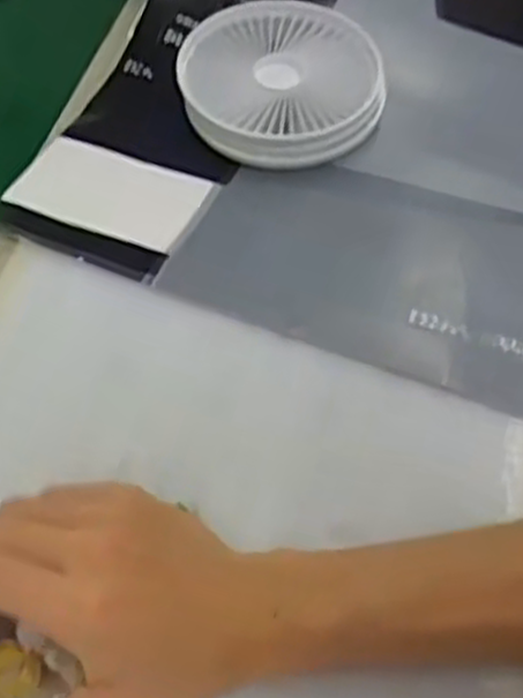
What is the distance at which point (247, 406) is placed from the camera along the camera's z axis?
19.84 inches

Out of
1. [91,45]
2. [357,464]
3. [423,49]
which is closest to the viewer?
[357,464]

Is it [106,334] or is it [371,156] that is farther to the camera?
[371,156]

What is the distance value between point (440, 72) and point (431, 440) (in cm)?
28.4

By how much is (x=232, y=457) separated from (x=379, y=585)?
0.14 meters

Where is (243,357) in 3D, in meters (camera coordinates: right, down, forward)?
(-0.011, 0.004, 0.510)

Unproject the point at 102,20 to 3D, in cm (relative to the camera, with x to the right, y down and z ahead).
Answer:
(-14.5, -30.1, 81.4)

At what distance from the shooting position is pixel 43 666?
35.1 cm

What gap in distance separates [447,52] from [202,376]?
0.30 metres

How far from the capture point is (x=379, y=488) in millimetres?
474

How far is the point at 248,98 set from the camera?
0.59 m

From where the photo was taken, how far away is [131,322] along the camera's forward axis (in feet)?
1.71

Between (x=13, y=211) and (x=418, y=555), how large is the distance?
0.33 metres

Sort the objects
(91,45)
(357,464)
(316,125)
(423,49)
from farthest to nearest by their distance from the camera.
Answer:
(91,45) → (423,49) → (316,125) → (357,464)

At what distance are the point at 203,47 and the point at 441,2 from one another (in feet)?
0.57

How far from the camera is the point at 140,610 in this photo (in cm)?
34.7

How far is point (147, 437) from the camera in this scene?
1.668 ft

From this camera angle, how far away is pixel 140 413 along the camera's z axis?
1.680ft

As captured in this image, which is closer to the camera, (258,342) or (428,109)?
(258,342)

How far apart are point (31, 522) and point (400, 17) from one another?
453 millimetres

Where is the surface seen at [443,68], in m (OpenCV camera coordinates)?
(0.124, -0.193, 0.631)

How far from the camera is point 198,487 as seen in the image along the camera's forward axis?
1.630 feet

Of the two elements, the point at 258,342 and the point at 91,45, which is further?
the point at 91,45
